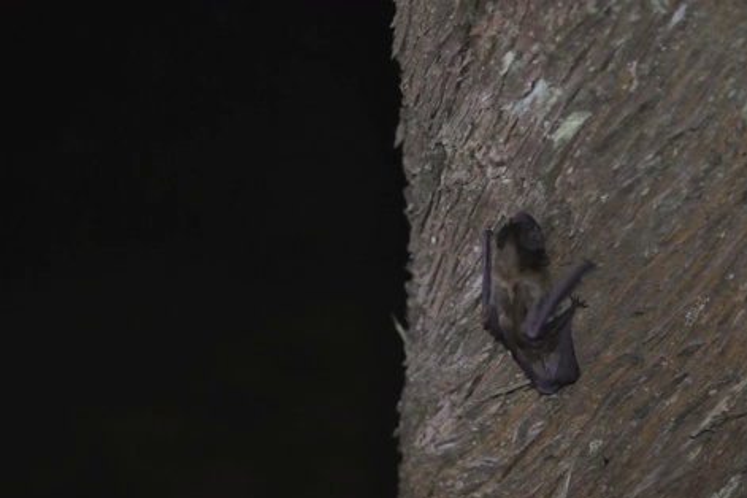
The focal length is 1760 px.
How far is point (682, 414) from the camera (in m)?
0.938
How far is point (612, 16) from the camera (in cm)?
87.0
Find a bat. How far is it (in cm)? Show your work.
Position in the image: (530, 303)
Edges: (508, 221), (555, 390)
Apparent size = √((555 − 508)² + (390 − 221)²) = 175 px
Actual size ≈ 9.3 cm
Distance = focal length × actual size / apparent size = 1760 × 9.3 / 175 = 93.5 cm
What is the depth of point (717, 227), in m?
0.903
